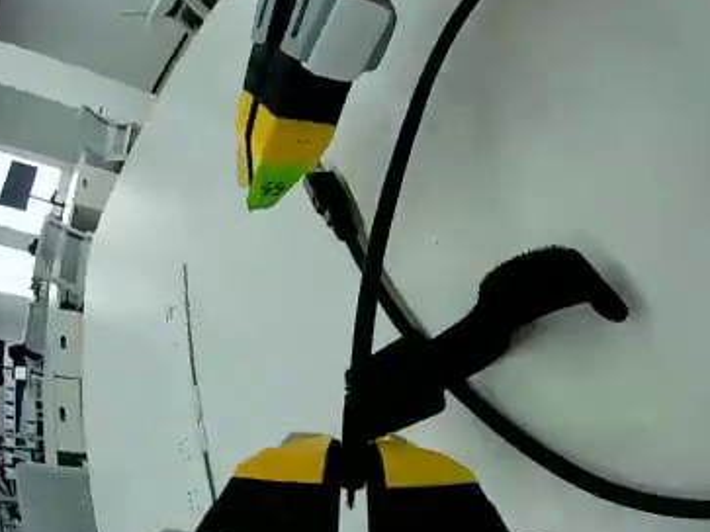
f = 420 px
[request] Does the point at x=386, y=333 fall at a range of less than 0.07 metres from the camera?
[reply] No.
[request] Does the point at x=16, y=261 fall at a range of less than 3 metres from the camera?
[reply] No.
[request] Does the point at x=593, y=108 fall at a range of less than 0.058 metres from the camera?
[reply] No.
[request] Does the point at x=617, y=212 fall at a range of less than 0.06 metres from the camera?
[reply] No.
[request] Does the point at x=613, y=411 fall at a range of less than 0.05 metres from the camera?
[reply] No.
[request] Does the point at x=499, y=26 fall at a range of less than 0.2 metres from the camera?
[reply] Yes.
